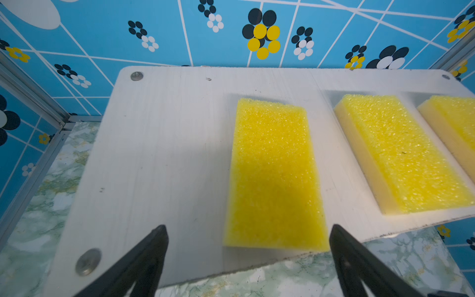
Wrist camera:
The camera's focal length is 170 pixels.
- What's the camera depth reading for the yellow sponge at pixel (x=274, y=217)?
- 114 mm.
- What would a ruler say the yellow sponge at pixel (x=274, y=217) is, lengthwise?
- Roughly 116 mm at its longest.
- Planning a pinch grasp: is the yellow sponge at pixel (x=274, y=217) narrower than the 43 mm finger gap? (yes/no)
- no
